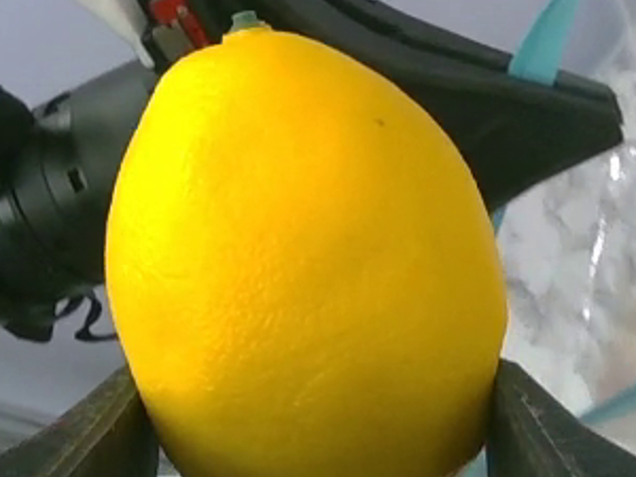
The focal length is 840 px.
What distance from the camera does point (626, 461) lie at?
0.304 feet

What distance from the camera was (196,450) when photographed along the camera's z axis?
11.8cm

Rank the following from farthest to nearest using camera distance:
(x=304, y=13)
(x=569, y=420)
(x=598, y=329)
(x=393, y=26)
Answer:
1. (x=598, y=329)
2. (x=393, y=26)
3. (x=304, y=13)
4. (x=569, y=420)

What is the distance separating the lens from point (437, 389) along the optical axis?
0.116 m

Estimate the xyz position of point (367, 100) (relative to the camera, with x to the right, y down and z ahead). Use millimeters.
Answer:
(7, -20, 120)

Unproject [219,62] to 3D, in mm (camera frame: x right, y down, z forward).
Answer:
(-14, -25, 121)

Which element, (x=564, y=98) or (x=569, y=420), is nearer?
(x=569, y=420)

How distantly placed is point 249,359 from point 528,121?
5.74 inches

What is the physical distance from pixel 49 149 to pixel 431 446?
15.4 cm

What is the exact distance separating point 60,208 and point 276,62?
0.130 m

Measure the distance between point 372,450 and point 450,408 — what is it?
13 mm

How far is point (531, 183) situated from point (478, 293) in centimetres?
12.9

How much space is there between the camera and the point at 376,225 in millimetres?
112

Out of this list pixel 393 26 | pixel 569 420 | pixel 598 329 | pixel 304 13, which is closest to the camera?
pixel 569 420

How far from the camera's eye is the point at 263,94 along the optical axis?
4.54 inches

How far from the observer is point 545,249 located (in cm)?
57.7

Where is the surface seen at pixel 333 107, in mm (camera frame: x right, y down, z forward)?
(2, -18, 116)

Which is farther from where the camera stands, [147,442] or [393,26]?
[393,26]

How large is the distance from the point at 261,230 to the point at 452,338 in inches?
1.23

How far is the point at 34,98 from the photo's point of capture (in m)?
0.629

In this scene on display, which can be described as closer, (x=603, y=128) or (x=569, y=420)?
(x=569, y=420)

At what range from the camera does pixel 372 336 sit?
0.362 ft

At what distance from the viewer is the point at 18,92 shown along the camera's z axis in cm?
62.6
